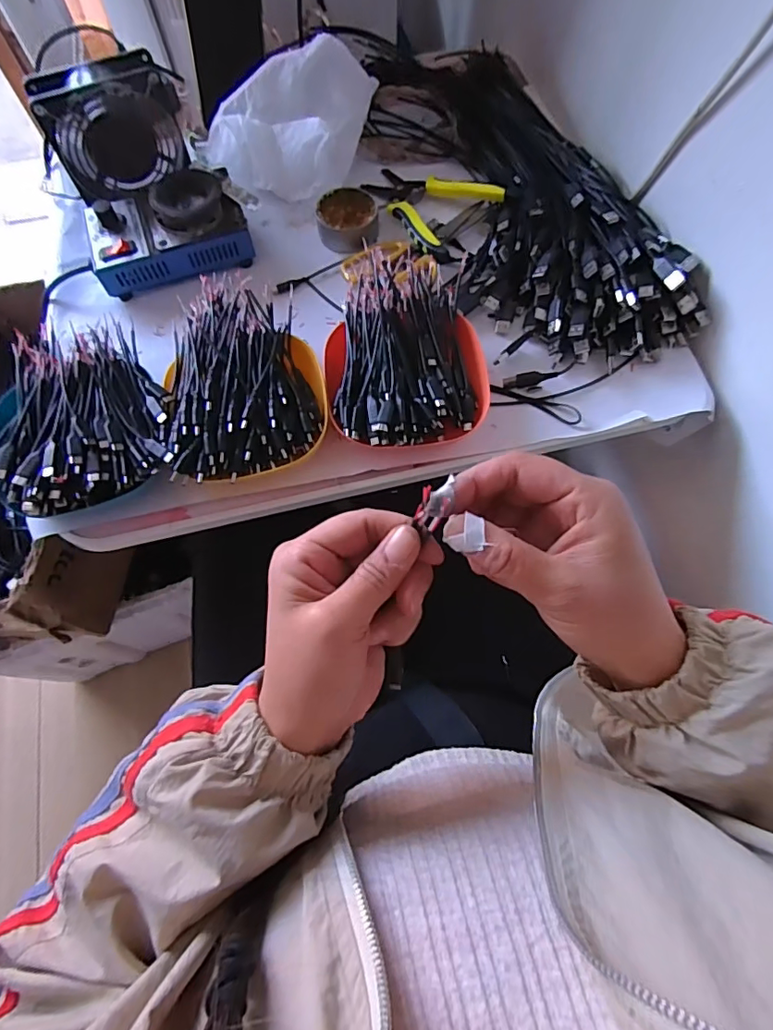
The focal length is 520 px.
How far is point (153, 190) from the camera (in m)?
0.453
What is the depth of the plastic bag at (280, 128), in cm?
54.2
